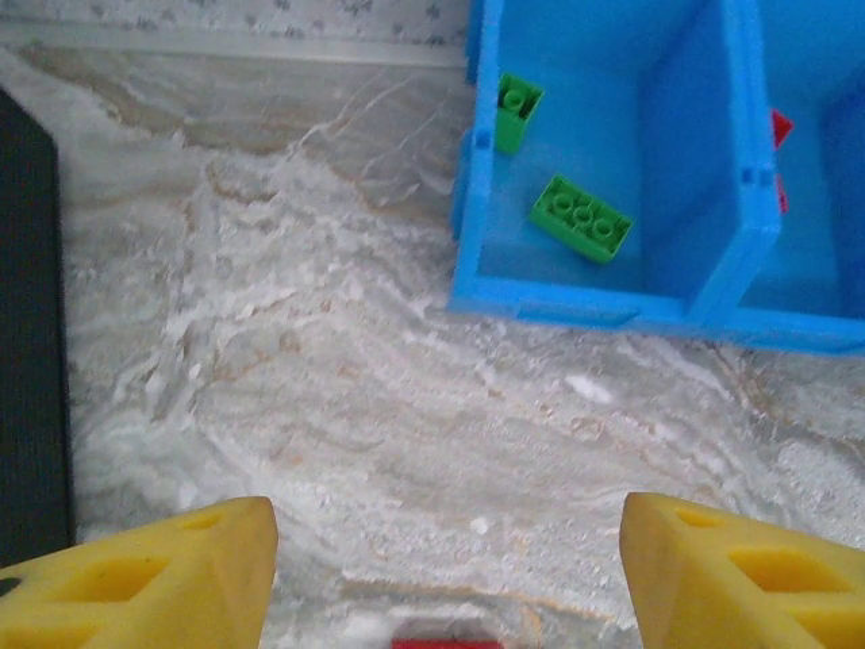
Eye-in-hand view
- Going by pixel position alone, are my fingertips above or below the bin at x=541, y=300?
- below
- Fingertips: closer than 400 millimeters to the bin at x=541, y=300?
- yes
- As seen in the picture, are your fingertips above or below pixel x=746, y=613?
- above
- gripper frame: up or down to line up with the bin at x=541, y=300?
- down
